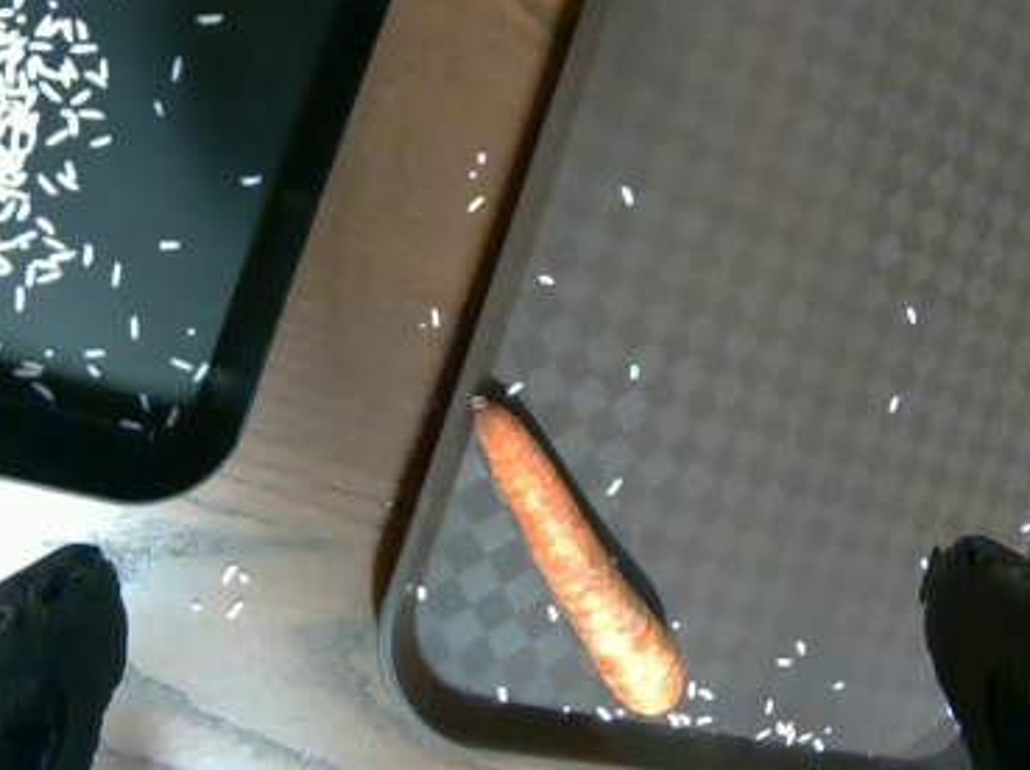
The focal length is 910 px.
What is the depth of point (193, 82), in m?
0.263
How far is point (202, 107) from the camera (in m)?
0.264
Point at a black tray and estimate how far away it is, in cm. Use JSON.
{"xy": [861, 43], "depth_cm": 34.6}
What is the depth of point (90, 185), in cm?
25.5
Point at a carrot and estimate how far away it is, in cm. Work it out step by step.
Position in the image: (612, 620)
Edge pixels: (475, 415), (670, 708)
Span in the image = √((670 − 475)² + (708 − 415)²) = 352 px
Actual span ≈ 12.3 cm
Distance = focal length × actual span ÷ span in the image = 910 × 12.3 ÷ 352 = 31.8 cm
